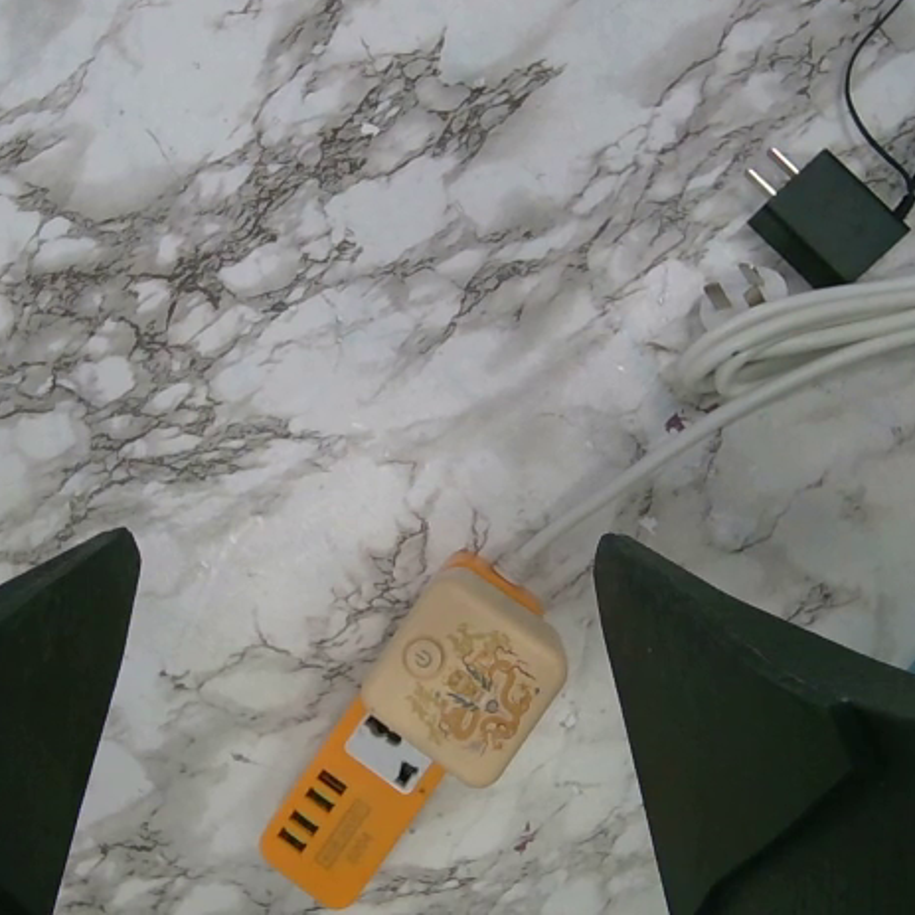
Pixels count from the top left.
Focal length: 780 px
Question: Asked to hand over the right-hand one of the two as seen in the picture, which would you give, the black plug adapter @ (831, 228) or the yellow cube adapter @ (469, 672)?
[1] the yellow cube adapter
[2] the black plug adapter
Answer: 2

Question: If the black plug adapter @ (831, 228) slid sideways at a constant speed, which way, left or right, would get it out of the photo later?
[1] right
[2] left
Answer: 2

